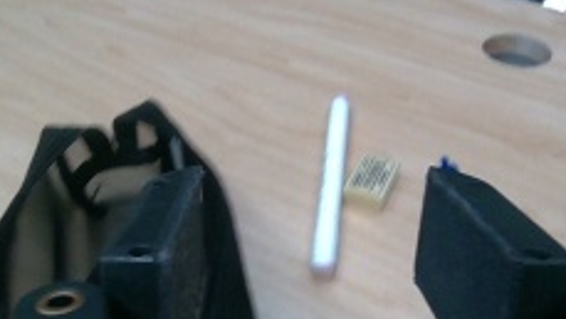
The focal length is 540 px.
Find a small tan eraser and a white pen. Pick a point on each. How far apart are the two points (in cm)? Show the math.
Small tan eraser: at (374, 179), depth ≈ 30.0 cm
White pen: at (329, 184), depth ≈ 30.1 cm
Offset in the image plane ≈ 2.5 cm
Depth offset = 30.1 - 30.0 = 0.1 cm
Distance = sqrt(offset in the image plane^2 + depth offset^2) = sqrt(2.5^2 + 0.1^2) = 2.5 cm
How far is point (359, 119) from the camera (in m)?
0.36
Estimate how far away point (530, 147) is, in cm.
33.0
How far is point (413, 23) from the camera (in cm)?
44.9
